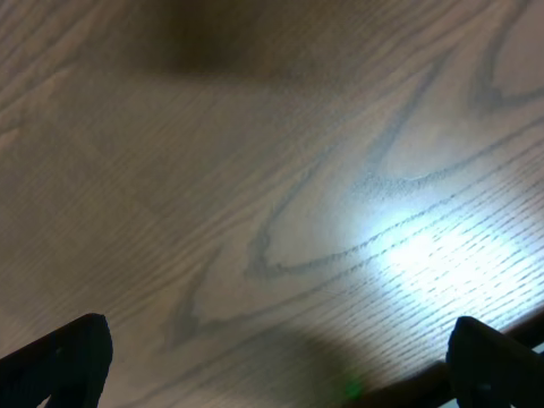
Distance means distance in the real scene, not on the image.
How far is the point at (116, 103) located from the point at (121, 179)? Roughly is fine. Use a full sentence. Taking depth into account, the point at (116, 103) and the point at (121, 179) are 0.06 metres apart.
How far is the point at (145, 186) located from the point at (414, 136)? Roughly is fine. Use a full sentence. Taking depth into account, the point at (145, 186) and the point at (414, 136) are 0.21 metres apart.
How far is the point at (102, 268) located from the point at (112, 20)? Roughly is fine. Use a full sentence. Taking depth into account, the point at (102, 268) and the point at (112, 20) are 0.20 metres apart.
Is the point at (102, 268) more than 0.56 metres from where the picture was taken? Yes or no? no
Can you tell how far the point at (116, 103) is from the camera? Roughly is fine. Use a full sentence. Measured from the camera, the point at (116, 103) is 0.29 metres away.
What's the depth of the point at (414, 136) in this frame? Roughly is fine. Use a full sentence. From the lens, the point at (414, 136) is about 0.26 metres away.
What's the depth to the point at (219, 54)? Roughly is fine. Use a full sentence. In this image, the depth of the point at (219, 54) is roughly 0.27 metres.
